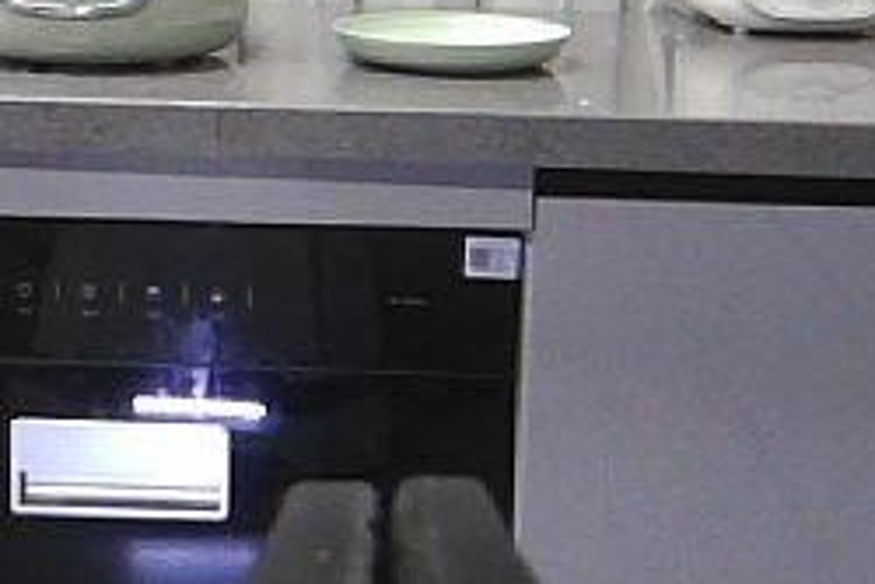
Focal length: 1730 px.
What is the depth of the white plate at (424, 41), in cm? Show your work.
Actual size ≈ 17.2 cm
Endpoints: (344, 41), (561, 41)
Size in pixels = 561 - 344 = 217 px
Depth = focal length · actual size / size in pixels = 1730 · 17.2 / 217 = 137.1 cm
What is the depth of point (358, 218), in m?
1.249
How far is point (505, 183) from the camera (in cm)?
124.1
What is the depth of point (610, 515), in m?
1.291
